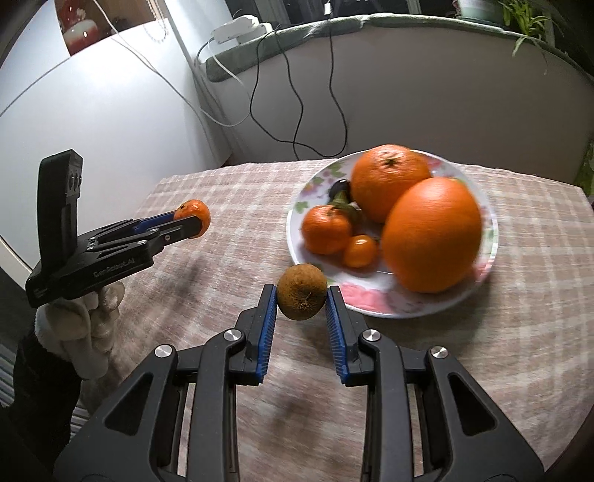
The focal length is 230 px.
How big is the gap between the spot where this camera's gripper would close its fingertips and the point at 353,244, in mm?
63

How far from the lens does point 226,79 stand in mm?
483

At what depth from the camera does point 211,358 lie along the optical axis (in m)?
0.07

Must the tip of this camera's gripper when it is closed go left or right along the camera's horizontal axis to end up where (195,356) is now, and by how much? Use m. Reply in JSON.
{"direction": "left", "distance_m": 0.039}

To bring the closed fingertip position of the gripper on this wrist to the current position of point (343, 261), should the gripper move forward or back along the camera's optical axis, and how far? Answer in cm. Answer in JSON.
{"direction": "forward", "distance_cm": 4.2}

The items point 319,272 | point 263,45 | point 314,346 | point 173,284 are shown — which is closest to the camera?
point 319,272

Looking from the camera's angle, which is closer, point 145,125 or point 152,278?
point 152,278

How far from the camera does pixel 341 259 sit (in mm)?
174

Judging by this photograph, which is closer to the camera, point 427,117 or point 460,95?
point 460,95

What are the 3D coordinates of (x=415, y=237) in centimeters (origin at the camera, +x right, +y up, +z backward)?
(6.2, -0.2, -11.0)

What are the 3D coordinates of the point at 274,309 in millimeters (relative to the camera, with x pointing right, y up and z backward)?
(-11, -37, -108)

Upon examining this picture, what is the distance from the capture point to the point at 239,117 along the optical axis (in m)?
0.58

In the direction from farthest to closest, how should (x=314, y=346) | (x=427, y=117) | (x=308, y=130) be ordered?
(x=308, y=130), (x=427, y=117), (x=314, y=346)

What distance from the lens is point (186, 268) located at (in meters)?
0.24

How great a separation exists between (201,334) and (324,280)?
139 millimetres

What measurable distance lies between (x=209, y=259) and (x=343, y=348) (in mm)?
205

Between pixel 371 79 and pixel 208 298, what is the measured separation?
518mm

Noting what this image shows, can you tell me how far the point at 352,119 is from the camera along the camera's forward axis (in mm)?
508

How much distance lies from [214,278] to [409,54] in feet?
1.77

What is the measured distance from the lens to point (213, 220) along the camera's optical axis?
284mm

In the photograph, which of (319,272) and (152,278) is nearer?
(319,272)

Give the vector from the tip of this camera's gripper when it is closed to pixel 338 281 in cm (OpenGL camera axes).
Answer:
(2.7, 0.3, -2.8)

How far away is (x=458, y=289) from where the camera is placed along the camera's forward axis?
0.12 meters

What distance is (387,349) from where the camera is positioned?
68mm

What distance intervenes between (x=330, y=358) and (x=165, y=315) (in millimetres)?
177

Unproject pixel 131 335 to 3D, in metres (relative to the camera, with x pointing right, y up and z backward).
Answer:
(-0.196, -0.120, -0.196)

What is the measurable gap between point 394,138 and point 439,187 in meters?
0.47
